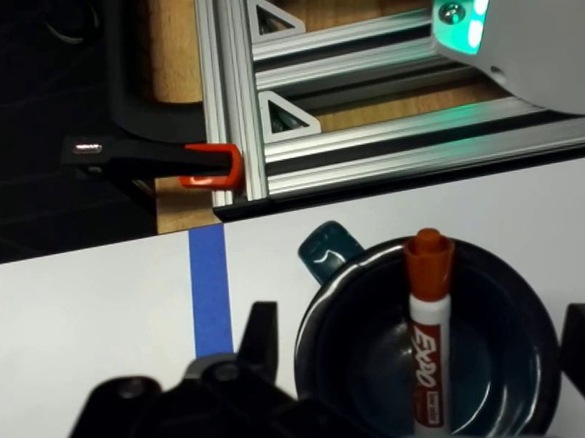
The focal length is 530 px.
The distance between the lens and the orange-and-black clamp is 31.6 centimetres.
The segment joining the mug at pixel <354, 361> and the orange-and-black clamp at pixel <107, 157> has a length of 18.9 centimetres.
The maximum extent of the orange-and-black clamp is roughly 10.9 centimetres.
